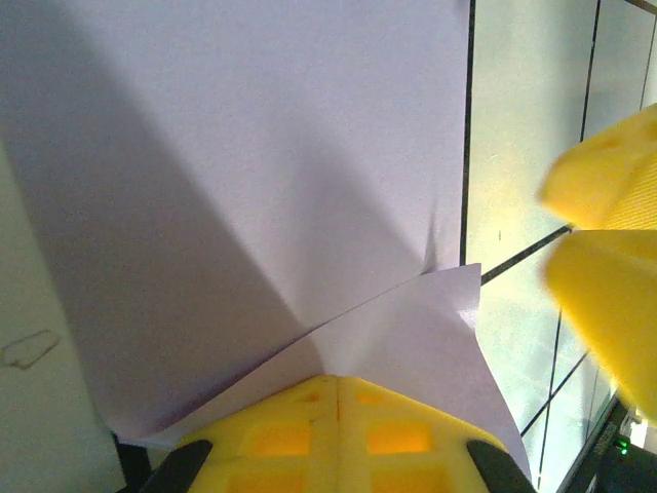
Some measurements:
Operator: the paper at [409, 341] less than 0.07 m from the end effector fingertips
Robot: Yep
